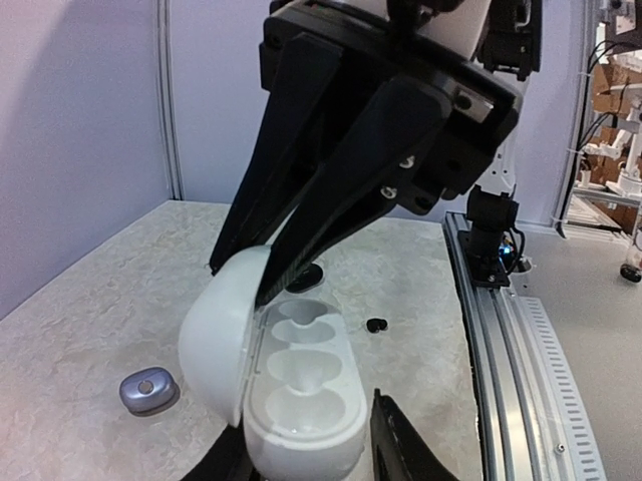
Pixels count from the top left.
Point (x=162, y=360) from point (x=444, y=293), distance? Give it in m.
They're about 0.412 metres apart.
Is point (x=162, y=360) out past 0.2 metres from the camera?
Yep
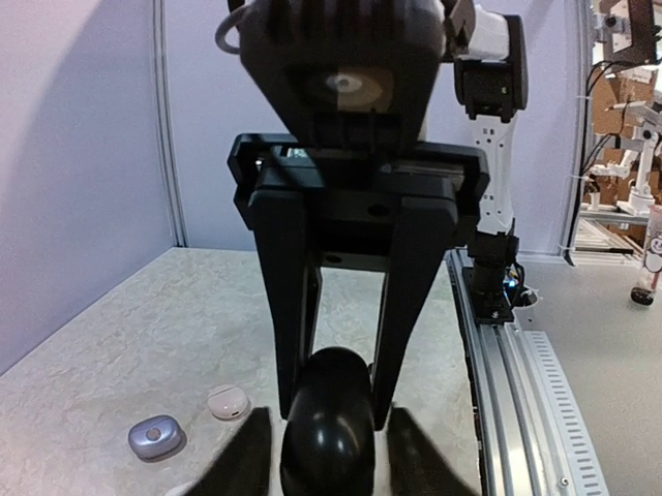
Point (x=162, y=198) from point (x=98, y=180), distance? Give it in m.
They're about 0.246 metres apart.
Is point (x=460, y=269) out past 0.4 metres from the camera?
Yep
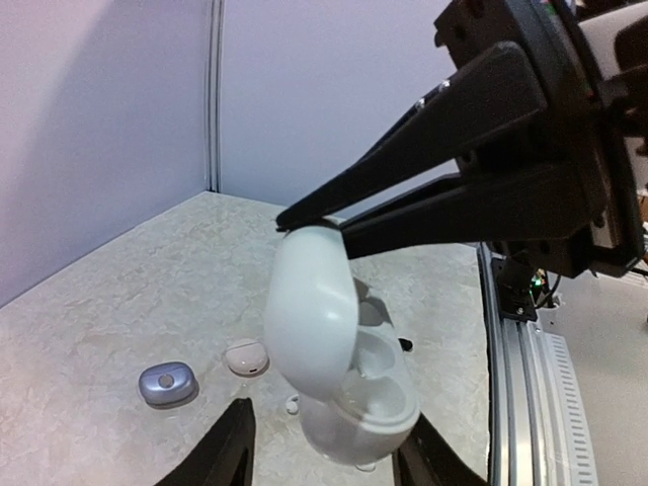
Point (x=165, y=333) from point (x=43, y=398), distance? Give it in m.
They're about 0.187 metres apart.
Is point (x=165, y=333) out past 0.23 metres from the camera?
Yep
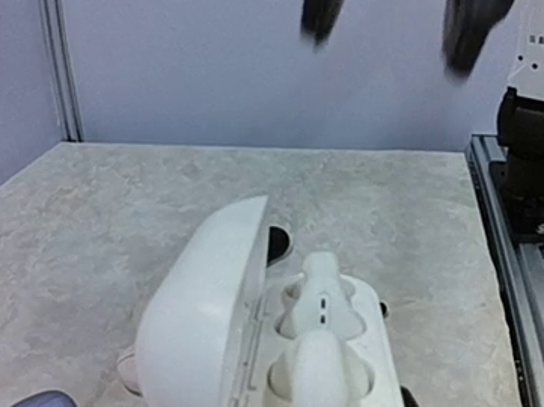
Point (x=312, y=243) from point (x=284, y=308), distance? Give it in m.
They're about 0.472 metres apart.
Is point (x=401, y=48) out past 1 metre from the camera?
Nope
